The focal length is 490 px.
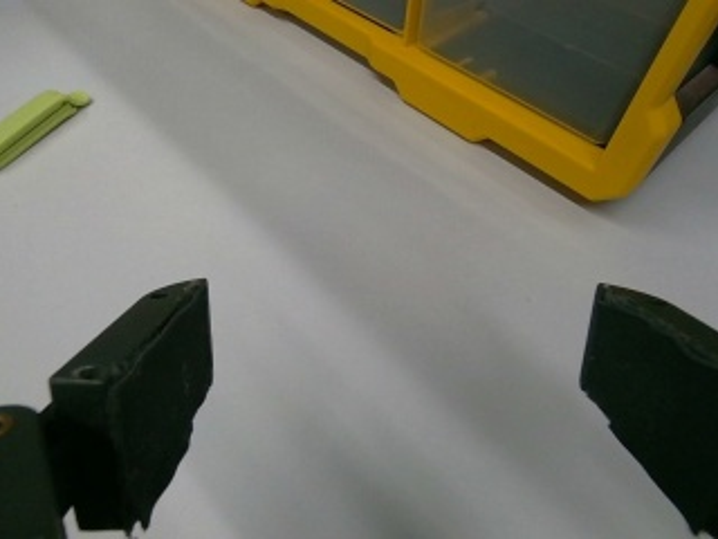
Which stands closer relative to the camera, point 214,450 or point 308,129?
point 214,450

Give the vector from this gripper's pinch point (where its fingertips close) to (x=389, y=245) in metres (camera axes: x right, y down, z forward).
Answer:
(0.006, -0.017, 0.098)

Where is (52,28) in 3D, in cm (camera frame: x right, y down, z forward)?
(-19.9, -15.7, 31.0)

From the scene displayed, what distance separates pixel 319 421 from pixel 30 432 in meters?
0.115

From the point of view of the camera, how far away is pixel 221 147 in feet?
0.804

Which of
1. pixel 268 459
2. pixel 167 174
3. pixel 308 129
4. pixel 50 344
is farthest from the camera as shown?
pixel 308 129

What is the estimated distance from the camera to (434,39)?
0.250 m

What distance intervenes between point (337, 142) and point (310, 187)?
0.114ft

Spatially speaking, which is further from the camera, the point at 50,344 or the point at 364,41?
the point at 364,41

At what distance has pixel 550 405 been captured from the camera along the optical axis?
0.170 meters

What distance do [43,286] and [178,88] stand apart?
139 mm

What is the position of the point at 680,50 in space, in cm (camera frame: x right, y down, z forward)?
(11.0, -7.5, 16.7)

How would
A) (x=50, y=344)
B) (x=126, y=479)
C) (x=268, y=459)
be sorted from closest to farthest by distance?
(x=126, y=479)
(x=268, y=459)
(x=50, y=344)

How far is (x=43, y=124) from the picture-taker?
241 millimetres

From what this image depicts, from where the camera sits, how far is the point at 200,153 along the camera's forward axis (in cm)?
24.1

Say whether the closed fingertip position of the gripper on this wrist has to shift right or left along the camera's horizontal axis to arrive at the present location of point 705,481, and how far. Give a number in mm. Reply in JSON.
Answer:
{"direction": "right", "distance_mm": 44}

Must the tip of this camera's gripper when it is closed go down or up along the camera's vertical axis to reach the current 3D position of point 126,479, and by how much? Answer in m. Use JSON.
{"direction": "down", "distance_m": 0.021}

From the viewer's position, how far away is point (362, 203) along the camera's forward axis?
225 millimetres

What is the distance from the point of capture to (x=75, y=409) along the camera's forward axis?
6.1cm

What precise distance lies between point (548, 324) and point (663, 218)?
0.088 meters

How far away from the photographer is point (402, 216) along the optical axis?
0.220m

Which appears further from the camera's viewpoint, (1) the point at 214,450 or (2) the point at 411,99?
(2) the point at 411,99

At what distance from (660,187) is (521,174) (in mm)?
68

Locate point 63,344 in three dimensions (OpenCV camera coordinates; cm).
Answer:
(-10.9, 2.8, 17.8)

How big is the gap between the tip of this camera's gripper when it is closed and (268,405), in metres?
0.077

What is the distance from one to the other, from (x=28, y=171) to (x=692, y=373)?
10.63 inches

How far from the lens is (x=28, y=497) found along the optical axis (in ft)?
0.156
